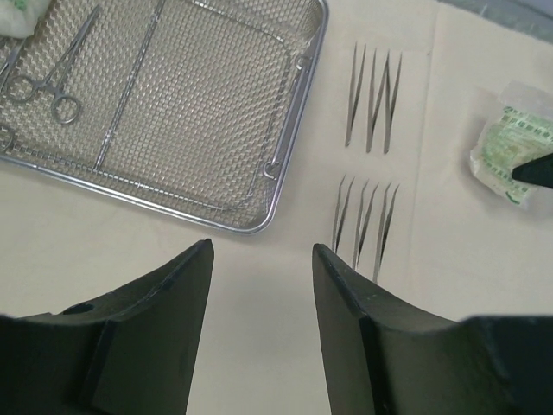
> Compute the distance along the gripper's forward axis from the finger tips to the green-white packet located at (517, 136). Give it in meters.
0.217 meters.
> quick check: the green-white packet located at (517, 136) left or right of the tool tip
Right.
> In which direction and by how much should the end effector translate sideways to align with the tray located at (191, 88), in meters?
Left 0.086 meters.
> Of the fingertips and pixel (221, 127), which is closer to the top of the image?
Pixel (221, 127).
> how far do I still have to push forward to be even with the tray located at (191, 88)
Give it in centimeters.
24.4 centimeters.
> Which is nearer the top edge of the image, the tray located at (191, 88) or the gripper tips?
The tray located at (191, 88).
